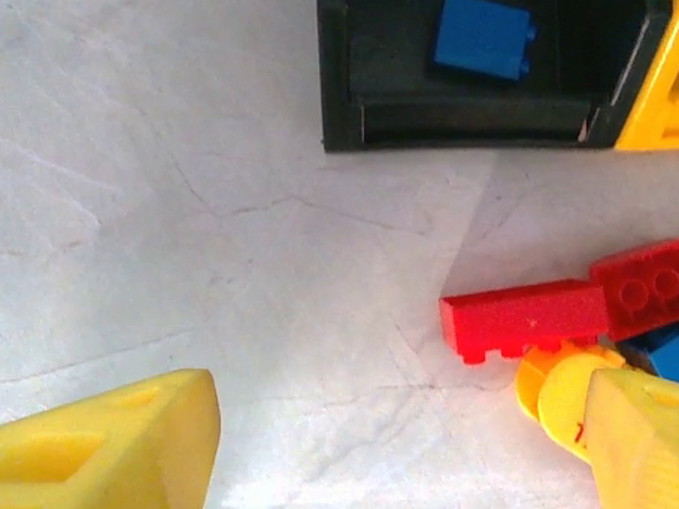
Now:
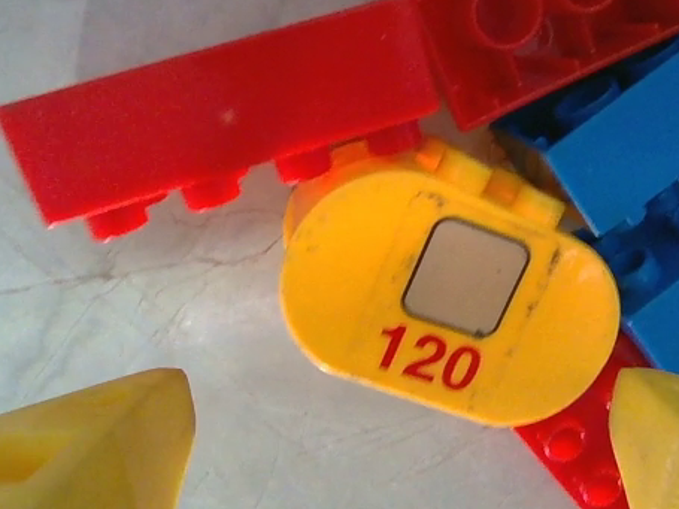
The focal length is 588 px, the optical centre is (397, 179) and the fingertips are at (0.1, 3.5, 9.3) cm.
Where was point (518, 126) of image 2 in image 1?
[635, 341]
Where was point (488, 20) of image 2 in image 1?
[625, 296]
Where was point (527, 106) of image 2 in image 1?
[640, 334]
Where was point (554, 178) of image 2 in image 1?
[652, 366]
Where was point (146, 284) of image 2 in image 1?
[448, 394]
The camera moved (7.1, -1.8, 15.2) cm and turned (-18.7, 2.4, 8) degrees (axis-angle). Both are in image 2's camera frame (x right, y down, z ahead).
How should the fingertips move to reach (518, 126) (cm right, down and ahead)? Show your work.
Match in image 1: (635, 341)
Lens distortion: small
Corrected for the turn = (635, 341) rotated by (18.7, -2.4, -8) degrees = (607, 113)
Shift in x = 607 - 518 = 89 px
Pixels from centre = 607 - 397 = 210 px
Depth = (focal length * move right - pixels from centre * move ahead) / shift = (588 * 7.1 - 210 * 15.2) / 89 = (4174.8 - 3192) / 89 = 982.8 / 89 = 11.0 cm
Right of the camera = (x - centre x) * depth / focal length = (518 - 397) * 11.0 / 588 = 2.3 cm
Down from the camera = (y - centre y) * depth / focal length = (126 - 179) * 11.0 / 588 = -1.0 cm
Offset = (right, down, depth) - fingertips = (2.3, -1.0, 11.0) - (0.1, 3.5, 9.3) = (2.2, -4.5, 1.7) cm
If I closed now, would that point be between the fingertips? no
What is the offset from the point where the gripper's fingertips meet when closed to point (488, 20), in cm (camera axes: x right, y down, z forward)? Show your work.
Match in image 1: (625, 296)
Lens distortion: small
Corrected for the turn = (625, 296) rotated by (18.7, -2.4, -8) degrees = (597, 72)
Shift in x = 597 - 488 = 109 px
Pixels from centre = 597 - 397 = 200 px
Depth = (focal length * move right - pixels from centre * move ahead) / shift = (588 * 7.1 - 200 * 15.2) / 109 = (4174.8 - 3040) / 109 = 1134.8 / 109 = 10.4 cm
Right of the camera = (x - centre x) * depth / focal length = (488 - 397) * 10.4 / 588 = 1.6 cm
Down from the camera = (y - centre y) * depth / focal length = (20 - 179) * 10.4 / 588 = -2.8 cm
Offset = (right, down, depth) - fingertips = (1.6, -2.8, 10.4) - (0.1, 3.5, 9.3) = (1.5, -6.3, 1.1) cm
If I closed now, would that point be between the fingertips? no
